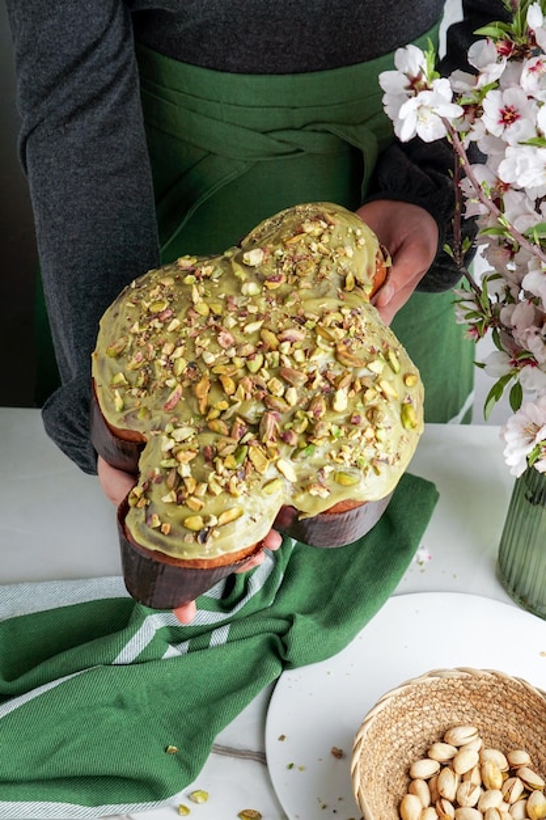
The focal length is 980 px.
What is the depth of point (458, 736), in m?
0.81
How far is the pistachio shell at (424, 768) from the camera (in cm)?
78.6
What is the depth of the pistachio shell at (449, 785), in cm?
77.3
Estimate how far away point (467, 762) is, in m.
0.79
